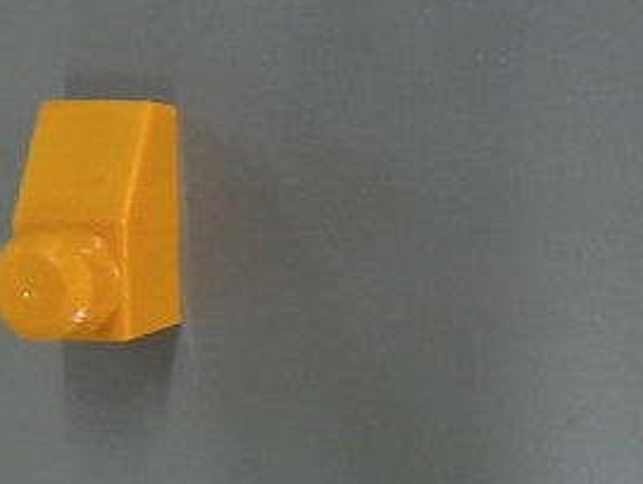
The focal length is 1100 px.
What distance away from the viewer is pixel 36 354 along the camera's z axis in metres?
0.34

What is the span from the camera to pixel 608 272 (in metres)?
0.30

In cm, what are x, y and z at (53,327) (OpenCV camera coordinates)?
(-6.5, 2.1, 28.4)

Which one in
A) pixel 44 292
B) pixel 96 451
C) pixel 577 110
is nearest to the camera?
pixel 44 292

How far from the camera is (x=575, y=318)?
0.31 m

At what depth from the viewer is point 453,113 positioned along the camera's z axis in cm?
31.0

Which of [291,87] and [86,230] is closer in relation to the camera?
[86,230]

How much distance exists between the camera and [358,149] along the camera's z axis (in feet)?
1.04

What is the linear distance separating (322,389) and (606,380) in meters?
0.08

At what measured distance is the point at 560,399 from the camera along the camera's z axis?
12.14 inches

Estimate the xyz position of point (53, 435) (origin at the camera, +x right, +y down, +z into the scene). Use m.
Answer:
(-0.079, 0.058, 0.343)

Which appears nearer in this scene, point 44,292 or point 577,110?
point 44,292

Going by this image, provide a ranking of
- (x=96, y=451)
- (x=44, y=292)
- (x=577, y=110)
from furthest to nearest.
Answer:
(x=96, y=451), (x=577, y=110), (x=44, y=292)

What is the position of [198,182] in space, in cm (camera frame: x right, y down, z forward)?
(-3.5, -1.7, 32.8)

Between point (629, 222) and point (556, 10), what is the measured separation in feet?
0.20

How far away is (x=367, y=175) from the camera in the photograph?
317mm

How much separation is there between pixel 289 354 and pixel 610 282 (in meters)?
0.10

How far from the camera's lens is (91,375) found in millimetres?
339

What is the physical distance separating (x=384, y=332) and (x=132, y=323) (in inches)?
2.74

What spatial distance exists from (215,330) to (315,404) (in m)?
0.04

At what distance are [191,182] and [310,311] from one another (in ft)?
0.17

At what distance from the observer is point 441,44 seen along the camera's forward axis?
1.016 feet

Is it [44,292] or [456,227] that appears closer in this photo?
[44,292]
